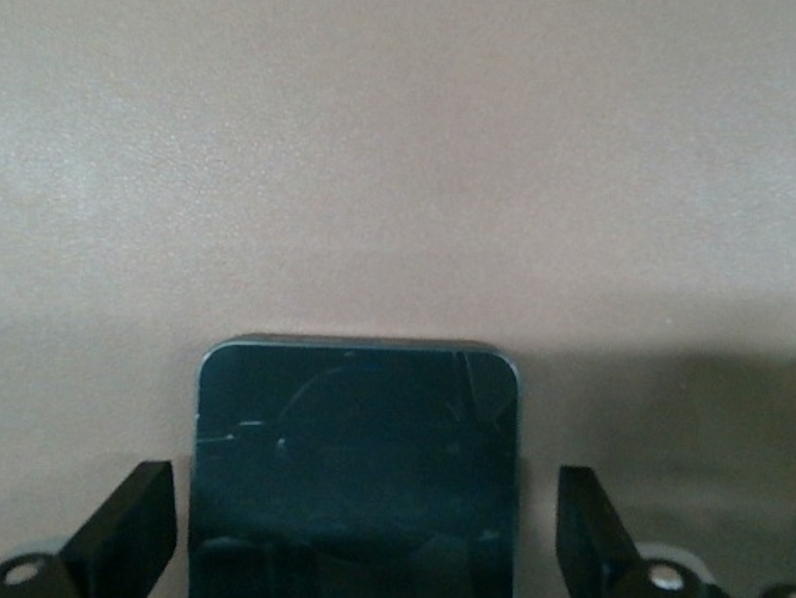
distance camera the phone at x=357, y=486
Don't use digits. six inches
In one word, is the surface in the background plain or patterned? Plain
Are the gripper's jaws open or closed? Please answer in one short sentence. The gripper's jaws are open.
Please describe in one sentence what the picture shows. A dark, glossy, rounded rectangular device resembling a phone lies on a smooth beige surface between two black gripper fingers.
